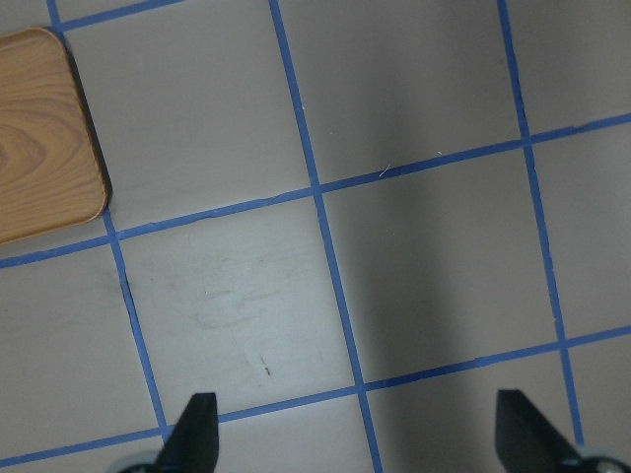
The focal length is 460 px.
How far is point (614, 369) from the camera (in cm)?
53.3
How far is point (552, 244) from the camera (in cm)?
52.0
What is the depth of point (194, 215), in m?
0.523
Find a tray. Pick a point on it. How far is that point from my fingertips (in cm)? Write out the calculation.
Where the fingertips would meet: at (353, 401), depth ≈ 16.0 cm
Tray: at (39, 138), depth ≈ 51.4 cm
Ahead = object depth - fingertip depth = 51.4 - 16.0 = 35.4 cm
Right of the fingertips ≈ -32.8 cm
Down from the fingertips ≈ -16.9 cm
Total distance = √(ahead² + right² + down²) = √(35.4² + (-32.8)² + (-16.9)²) = 51.1 cm
